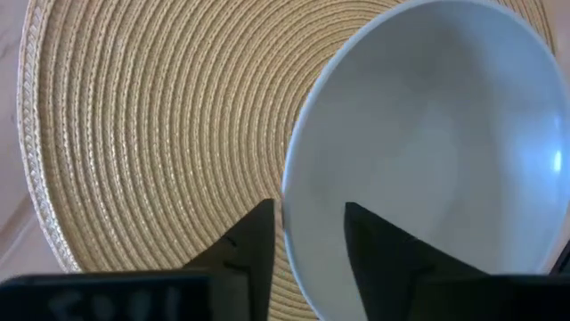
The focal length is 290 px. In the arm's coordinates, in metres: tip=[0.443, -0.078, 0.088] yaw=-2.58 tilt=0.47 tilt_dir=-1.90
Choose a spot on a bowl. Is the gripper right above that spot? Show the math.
Bowl: pixel (430, 138)
Spot straight below the gripper: (263, 189)
Offset right in the image ≈ 0.114 m
Offset up in the image ≈ 0.030 m
Image right, in the arm's axes = (cos(yaw), sin(yaw)) = (cos(-2.58), sin(-2.58)) = (-0.846, -0.533)
Image up, in the arm's axes = (-sin(yaw), cos(yaw)) = (0.533, -0.846)
Move = offset right × image right + offset up × image up = 0.114 × (-0.846, -0.533) + 0.030 × (0.533, -0.846) = (-0.080, -0.086) m
New position = tip + move = (0.443, -0.078) + (-0.080, -0.086) = (0.363, -0.164) m
Distance to move = √((-0.080)² + (-0.086)²) = 0.117 m
Lined up (within 0.02 m)? 0.117 ≥ 0.02, so no
